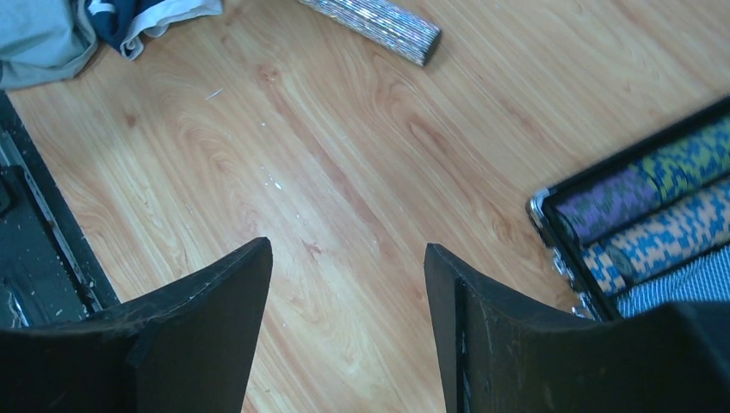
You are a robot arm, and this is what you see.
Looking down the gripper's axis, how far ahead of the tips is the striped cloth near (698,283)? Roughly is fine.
Approximately 5cm
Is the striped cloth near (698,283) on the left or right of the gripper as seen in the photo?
Right
